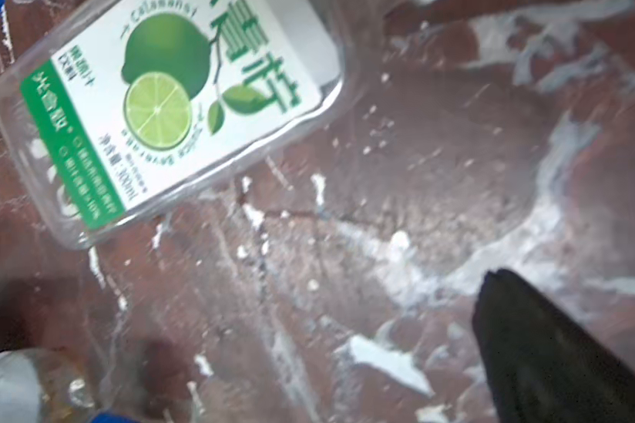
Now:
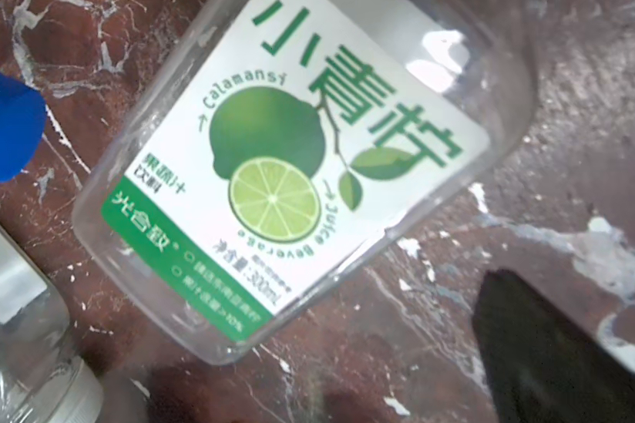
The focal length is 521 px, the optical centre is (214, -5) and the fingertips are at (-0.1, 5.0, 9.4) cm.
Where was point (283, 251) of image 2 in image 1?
[151, 156]
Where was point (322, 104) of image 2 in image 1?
[215, 40]
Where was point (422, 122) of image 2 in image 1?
[280, 72]
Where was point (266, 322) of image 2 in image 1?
[119, 216]
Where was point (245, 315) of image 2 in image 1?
[104, 205]
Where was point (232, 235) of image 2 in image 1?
[116, 132]
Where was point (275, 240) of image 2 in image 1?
[148, 145]
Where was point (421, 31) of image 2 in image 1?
[298, 2]
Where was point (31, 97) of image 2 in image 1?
out of view
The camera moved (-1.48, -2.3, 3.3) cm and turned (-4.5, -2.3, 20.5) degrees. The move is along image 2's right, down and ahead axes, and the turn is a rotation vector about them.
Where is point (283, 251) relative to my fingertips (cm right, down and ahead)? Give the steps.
Match in image 1: (151, 156)
Lens distortion: small
With the camera's turn undone = (151, 156) rotated by (4.5, 2.3, -20.5) degrees = (225, 121)
Disparity in y = 121 - 251 = -130 px
Pixels from centre = 121 - (-5) = 126 px
Depth = (focal length * move down - pixels from centre * move ahead) / disparity = (521 * (-2.3) - 126 * 3.3) / (-130) = (-1198.3 - 415.8) / (-130) = -1614.1 / (-130) = 12.4 cm
Right of the camera ≈ 1.7 cm
Down from the camera ≈ 5.7 cm
Offset = (right, down, depth) - fingertips = (1.7, 5.7, 12.4) - (-0.1, 5.0, 9.4) = (1.8, 0.7, 3.0) cm
Between the fingers? no
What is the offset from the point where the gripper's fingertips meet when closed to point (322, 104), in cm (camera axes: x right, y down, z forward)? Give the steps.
Match in image 1: (215, 40)
Lens distortion: small
With the camera's turn undone = (215, 40) rotated by (4.5, 2.3, -20.5) degrees = (244, -7)
Disparity in y = -7 - 104 = -111 px
Pixels from centre = -7 - (-5) = -2 px
Depth = (focal length * move down - pixels from centre * move ahead) / disparity = (521 * (-2.3) - (-2) * 3.3) / (-111) = (-1198.3 - (-6.6)) / (-111) = -1191.7 / (-111) = 10.7 cm
Right of the camera = (x - centre x) * depth / focal length = (322 - 214) * 10.7 / 521 = 2.2 cm
Down from the camera = (y - centre y) * depth / focal length = (104 - (-5)) * 10.7 / 521 = 2.2 cm
Offset = (right, down, depth) - fingertips = (2.2, 2.2, 10.7) - (-0.1, 5.0, 9.4) = (2.3, -2.8, 1.3) cm
Between the fingers? no
